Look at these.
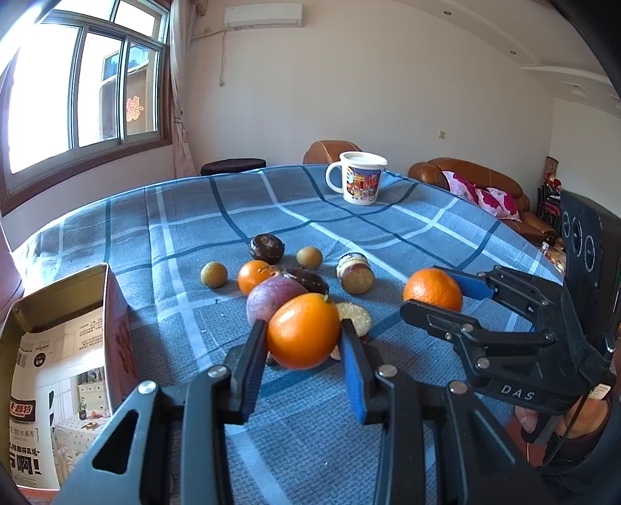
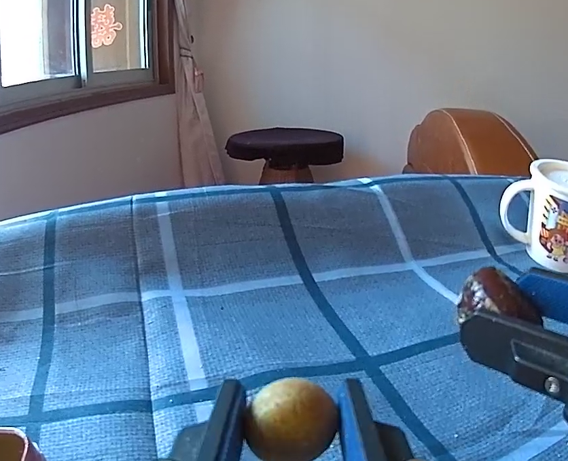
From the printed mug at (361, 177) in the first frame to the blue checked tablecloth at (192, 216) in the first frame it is 320 millimeters.
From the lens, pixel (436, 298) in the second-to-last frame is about 140 millimeters away.
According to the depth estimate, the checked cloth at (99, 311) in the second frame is 281 millimeters from the camera.
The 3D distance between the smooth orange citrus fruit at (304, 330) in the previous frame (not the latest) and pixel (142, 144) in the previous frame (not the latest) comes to 2082 millimeters.
